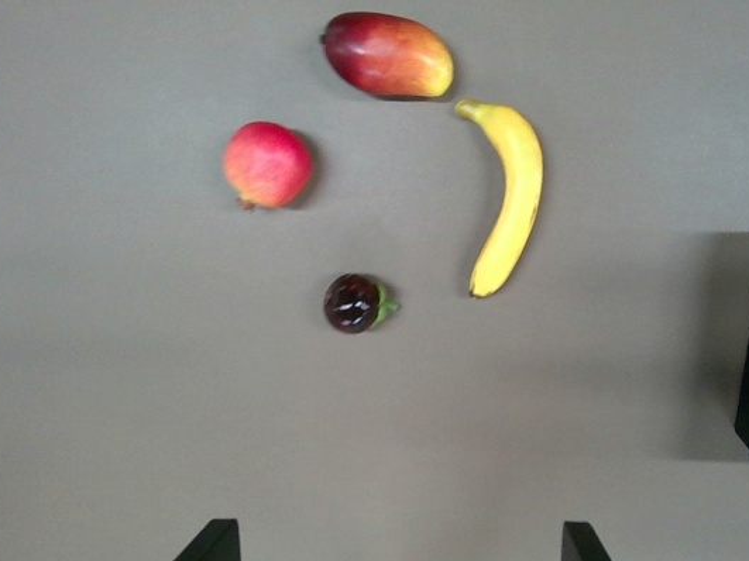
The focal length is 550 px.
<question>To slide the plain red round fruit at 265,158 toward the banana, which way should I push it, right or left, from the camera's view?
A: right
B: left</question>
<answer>A: right</answer>
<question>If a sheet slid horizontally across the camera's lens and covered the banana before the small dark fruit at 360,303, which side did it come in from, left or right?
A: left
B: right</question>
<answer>B: right</answer>
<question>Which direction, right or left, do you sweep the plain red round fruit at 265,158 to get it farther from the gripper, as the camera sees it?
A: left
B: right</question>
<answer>A: left</answer>
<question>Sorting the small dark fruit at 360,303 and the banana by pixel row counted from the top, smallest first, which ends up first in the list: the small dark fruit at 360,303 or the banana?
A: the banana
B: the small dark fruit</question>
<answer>A: the banana</answer>
